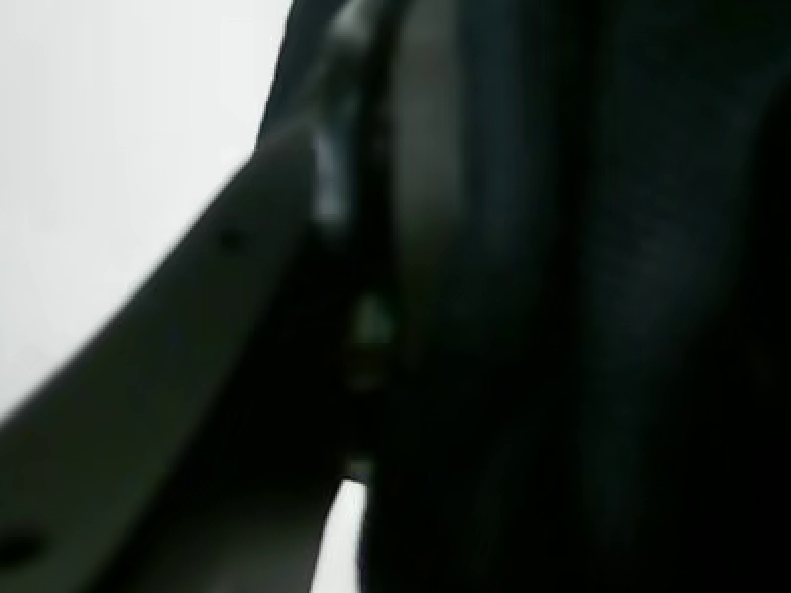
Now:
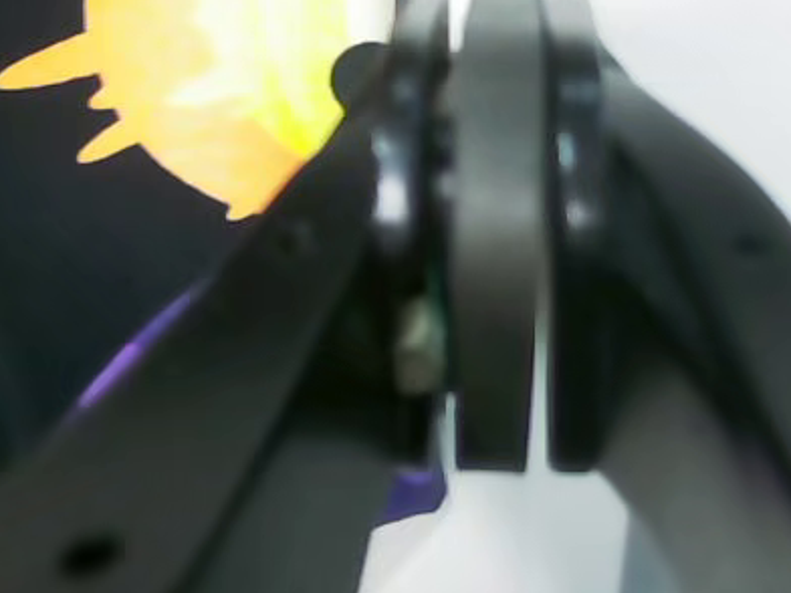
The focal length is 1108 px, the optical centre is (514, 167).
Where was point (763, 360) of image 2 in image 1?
on the gripper
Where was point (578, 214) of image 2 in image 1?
moved
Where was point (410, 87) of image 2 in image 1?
on the gripper
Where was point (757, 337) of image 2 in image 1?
on the gripper
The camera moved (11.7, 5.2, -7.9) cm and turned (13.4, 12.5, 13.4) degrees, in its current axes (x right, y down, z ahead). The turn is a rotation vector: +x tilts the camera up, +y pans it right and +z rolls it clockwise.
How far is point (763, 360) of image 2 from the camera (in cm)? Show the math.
Same point in image 1: it moves with the camera, so can't triangulate
Depth ≈ 7.3 cm
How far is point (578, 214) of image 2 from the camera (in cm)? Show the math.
Same point in image 1: it moved, so can't triangulate
Depth ≈ 9.2 cm
